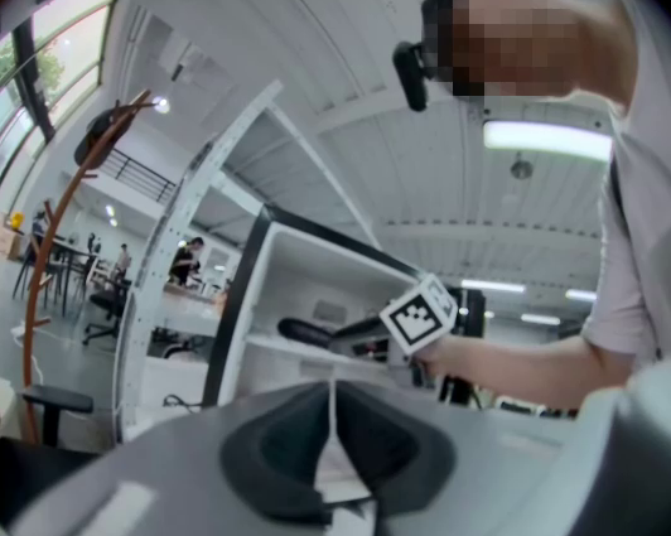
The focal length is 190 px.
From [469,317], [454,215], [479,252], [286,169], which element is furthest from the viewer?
[479,252]

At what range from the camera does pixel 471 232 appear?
2337 mm

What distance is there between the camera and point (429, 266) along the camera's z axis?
4.012m

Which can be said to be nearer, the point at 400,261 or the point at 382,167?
the point at 400,261

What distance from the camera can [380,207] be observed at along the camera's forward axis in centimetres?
267.2

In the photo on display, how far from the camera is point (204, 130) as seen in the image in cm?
339.3

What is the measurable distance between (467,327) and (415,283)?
0.475 ft

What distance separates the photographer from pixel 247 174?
106.1 centimetres

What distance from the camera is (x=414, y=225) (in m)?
2.774

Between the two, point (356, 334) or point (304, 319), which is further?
point (304, 319)

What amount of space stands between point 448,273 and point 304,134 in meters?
3.966

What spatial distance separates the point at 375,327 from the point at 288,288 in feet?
0.751

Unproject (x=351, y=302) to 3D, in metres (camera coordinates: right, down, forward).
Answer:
(0.042, 0.089, 0.488)

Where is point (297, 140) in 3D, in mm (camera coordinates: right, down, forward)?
(-165, -566, 756)

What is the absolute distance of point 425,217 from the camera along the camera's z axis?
8.442 feet

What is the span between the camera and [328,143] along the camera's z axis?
172.7 cm

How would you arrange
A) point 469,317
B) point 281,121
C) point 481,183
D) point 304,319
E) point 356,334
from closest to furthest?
1. point 356,334
2. point 469,317
3. point 304,319
4. point 281,121
5. point 481,183

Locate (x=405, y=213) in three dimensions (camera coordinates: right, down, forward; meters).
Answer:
(1.008, -0.795, 2.639)

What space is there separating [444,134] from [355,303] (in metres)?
1.832

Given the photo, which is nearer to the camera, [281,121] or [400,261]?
[400,261]

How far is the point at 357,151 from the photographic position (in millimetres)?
1889

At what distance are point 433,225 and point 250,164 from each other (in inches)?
99.73

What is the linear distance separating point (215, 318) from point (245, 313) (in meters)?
0.418
